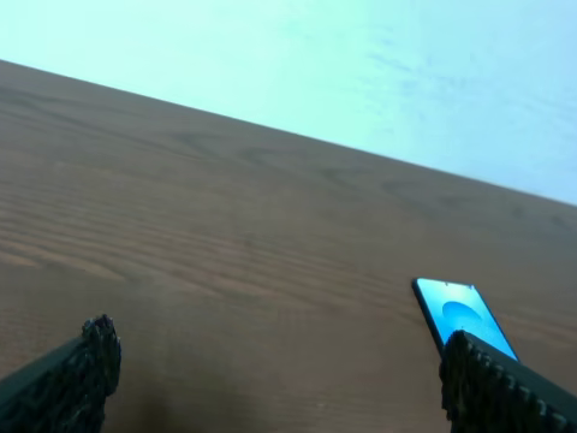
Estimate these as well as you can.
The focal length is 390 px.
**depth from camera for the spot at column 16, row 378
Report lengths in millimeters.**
67

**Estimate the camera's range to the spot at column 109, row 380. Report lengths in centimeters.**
9.6

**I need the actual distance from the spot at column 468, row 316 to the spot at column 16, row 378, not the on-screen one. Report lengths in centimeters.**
38.3

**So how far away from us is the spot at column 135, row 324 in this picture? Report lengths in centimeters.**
27.2

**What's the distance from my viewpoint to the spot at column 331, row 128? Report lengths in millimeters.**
613

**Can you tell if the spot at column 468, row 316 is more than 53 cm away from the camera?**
no

